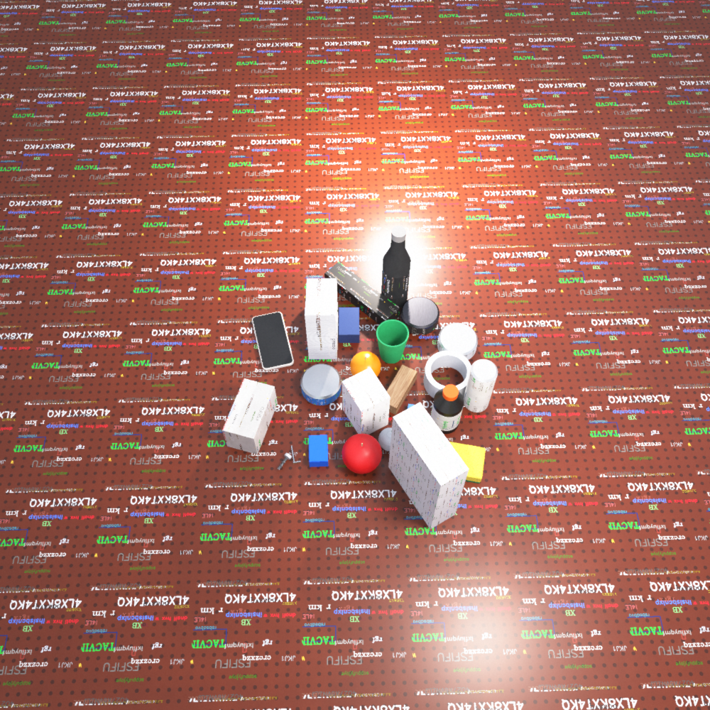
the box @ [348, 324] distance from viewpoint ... 172 centimetres
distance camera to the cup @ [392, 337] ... 170 centimetres
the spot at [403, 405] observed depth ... 165 centimetres
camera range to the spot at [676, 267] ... 184 centimetres
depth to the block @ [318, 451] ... 157 centimetres
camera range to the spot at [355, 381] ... 154 centimetres
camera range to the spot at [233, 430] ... 154 centimetres
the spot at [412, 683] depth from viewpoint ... 137 centimetres
